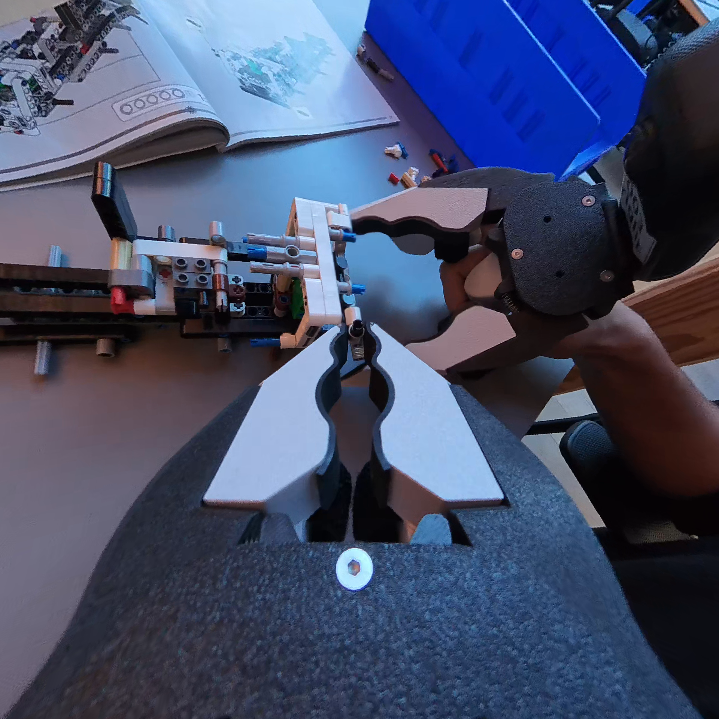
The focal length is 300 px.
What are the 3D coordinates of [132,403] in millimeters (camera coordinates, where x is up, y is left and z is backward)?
(-23, 118, -157)

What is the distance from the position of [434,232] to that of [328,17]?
13.49 inches

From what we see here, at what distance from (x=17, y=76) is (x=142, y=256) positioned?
167mm

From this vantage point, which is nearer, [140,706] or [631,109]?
[140,706]

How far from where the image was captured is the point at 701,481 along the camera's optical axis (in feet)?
0.871

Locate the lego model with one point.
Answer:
(241, 279)

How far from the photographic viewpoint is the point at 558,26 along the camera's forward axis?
1.213 feet

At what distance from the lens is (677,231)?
102 millimetres

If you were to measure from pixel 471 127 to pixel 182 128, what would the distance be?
0.936 ft

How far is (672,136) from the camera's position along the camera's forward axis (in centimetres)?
8.1

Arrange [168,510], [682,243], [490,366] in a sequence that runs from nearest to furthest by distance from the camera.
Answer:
[168,510]
[682,243]
[490,366]

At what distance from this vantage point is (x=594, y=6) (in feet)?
6.703

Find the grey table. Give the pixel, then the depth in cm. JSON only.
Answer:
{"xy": [116, 428], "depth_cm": 15.1}

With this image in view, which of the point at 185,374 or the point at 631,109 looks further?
the point at 631,109

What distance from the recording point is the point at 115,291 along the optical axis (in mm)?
129

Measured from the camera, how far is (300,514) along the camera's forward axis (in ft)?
0.231

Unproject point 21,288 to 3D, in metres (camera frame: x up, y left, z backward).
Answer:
(0.034, 0.160, -0.143)

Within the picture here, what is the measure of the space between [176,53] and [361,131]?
155 millimetres

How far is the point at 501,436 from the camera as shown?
0.260 feet
